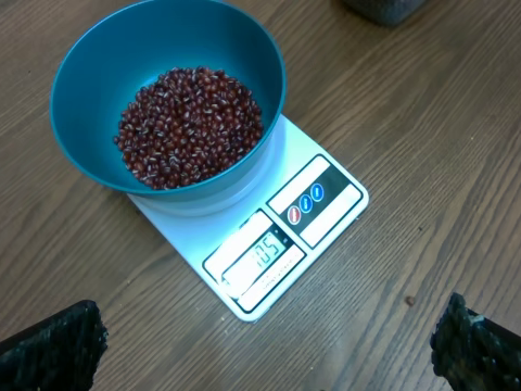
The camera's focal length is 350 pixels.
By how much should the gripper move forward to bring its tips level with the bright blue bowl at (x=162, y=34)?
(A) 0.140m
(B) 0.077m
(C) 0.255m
C

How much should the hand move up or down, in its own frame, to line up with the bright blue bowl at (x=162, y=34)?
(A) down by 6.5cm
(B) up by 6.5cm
B

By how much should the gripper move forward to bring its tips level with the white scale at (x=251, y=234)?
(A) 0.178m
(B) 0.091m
A

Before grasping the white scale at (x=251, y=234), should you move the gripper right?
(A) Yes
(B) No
B

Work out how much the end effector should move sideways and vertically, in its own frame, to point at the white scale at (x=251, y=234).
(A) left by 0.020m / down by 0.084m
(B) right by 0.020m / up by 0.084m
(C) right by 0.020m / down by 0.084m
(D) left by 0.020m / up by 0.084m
A

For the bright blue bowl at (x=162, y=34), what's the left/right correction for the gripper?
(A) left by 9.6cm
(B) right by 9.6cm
A

